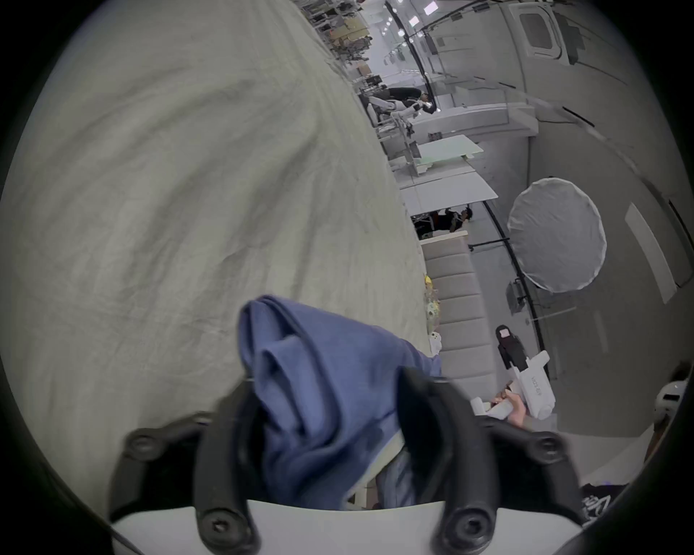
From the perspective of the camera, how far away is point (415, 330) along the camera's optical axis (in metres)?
0.570

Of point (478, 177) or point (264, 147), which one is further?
point (478, 177)

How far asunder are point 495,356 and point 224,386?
1.288m

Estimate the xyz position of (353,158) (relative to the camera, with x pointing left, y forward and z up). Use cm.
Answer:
(-1.1, 31.7, 20.7)

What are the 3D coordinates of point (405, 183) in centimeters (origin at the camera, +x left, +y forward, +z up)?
(-112.2, 359.7, 181.6)

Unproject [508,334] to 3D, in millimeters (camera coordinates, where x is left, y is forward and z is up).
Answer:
(-367, 366, -129)

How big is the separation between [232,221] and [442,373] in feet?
3.977

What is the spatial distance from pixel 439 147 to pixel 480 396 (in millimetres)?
4510

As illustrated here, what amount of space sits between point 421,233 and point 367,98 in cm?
301.9

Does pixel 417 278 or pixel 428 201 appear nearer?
pixel 417 278

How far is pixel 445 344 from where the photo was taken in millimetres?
1058

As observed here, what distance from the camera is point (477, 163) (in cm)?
533.5

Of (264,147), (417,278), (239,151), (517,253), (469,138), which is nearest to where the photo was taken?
(239,151)

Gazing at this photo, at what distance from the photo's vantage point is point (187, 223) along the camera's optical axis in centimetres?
6.6

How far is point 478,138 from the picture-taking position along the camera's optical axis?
437.4 cm

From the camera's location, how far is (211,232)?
3.06 inches

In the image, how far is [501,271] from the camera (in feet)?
20.082

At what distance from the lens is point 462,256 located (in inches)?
50.07

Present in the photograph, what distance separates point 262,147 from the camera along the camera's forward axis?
114mm

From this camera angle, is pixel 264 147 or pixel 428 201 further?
pixel 428 201

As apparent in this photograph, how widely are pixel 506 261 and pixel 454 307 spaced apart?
7385 millimetres

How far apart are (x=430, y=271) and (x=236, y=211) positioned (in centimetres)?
138.3

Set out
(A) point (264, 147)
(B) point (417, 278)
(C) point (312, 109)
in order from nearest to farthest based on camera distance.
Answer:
(A) point (264, 147) → (C) point (312, 109) → (B) point (417, 278)
